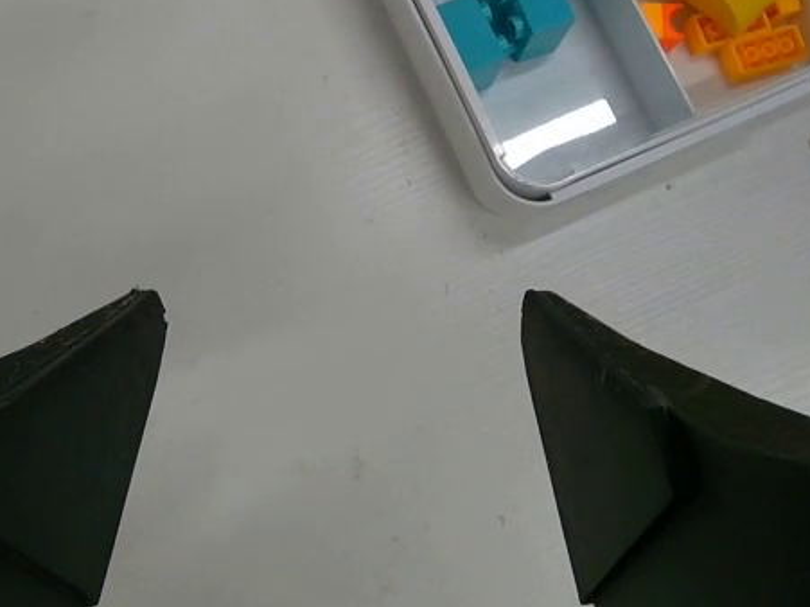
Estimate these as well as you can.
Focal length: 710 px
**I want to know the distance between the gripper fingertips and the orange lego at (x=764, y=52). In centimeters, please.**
Looks like 25.3 centimeters.

